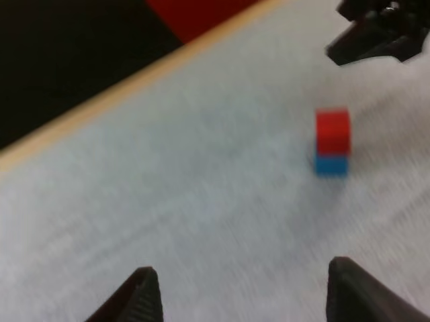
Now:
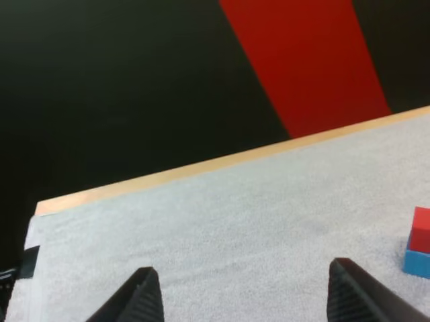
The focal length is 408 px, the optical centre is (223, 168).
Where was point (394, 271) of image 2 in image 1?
[310, 177]
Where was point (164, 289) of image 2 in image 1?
[94, 260]
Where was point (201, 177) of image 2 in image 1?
[98, 122]
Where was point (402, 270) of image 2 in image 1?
[316, 174]
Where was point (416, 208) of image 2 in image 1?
[320, 114]
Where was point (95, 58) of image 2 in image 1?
out of view
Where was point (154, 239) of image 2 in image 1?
[68, 208]
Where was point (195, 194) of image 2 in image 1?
[97, 145]
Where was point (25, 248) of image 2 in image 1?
out of view
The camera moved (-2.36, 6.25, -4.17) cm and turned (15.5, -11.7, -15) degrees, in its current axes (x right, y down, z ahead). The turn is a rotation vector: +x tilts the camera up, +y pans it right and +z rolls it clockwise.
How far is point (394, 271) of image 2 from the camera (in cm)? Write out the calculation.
In image 1: (310, 177)
Lens distortion: small
Corrected for the turn = (310, 177) rotated by (-15.5, 11.7, 15) degrees = (388, 332)
Shift in y = 332 − 271 = 61 px
Pixels from centre = 332 − 168 = 164 px
Depth = (focal length × move down − pixels from centre × move ahead) / shift = (408 × 6.25 − 164 × (-4.17)) / 61 = (2550 − (-683.88)) / 61 = 3233.88 / 61 = 53.0 cm
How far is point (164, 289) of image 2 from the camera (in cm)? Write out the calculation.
In image 1: (94, 260)
Lens distortion: small
Corrected for the turn = (94, 260) rotated by (-15.5, 11.7, 15) degrees = (139, 349)
Shift in y = 349 − 289 = 60 px
Pixels from centre = 349 − 168 = 181 px
Depth = (focal length × move down − pixels from centre × move ahead) / shift = (408 × 6.25 − 181 × (-4.17)) / 60 = (2550 − (-754.77)) / 60 = 3304.77 / 60 = 55.1 cm
